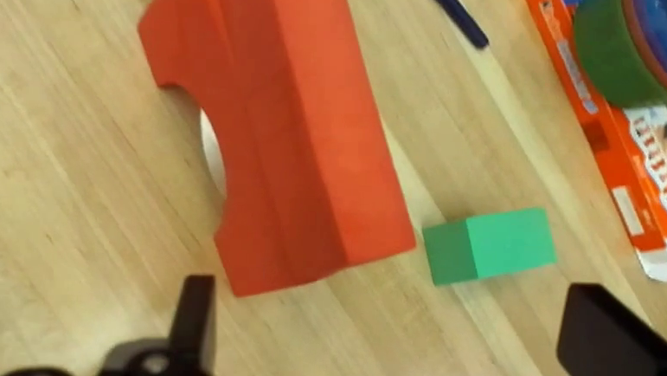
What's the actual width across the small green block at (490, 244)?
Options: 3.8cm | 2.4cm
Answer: 3.8cm
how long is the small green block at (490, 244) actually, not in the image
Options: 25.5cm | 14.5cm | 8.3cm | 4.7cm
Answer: 8.3cm
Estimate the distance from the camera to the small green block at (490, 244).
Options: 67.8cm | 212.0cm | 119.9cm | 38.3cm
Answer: 38.3cm
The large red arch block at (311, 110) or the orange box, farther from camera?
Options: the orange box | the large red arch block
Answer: the orange box
